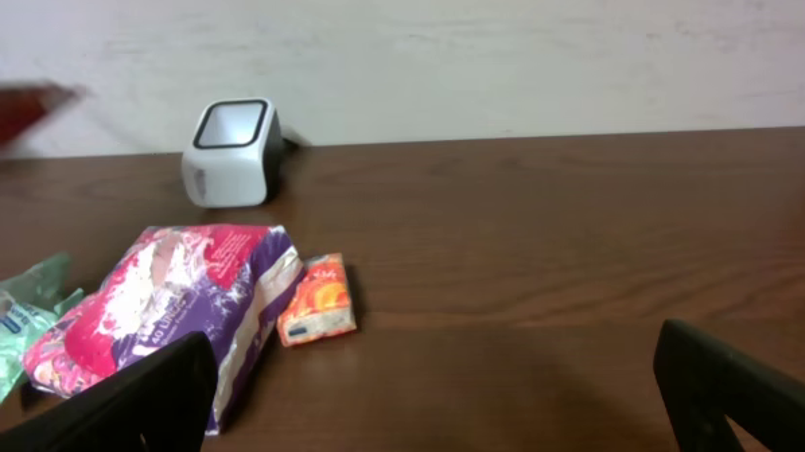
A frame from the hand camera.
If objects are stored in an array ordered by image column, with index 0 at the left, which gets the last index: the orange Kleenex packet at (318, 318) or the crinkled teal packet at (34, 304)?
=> The orange Kleenex packet
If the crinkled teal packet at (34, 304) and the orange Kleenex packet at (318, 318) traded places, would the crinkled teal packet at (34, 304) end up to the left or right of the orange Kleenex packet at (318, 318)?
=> Right
